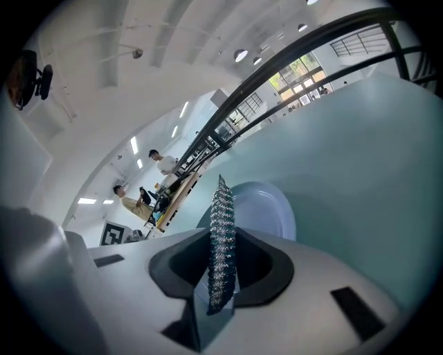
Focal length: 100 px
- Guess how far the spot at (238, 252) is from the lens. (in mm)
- 82 mm
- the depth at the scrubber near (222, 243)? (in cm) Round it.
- 8 cm
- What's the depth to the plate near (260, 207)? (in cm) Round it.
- 20 cm
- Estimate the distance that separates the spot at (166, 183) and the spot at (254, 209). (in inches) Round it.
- 75 in
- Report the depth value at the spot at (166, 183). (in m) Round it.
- 1.76 m
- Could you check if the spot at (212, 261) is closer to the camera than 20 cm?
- yes
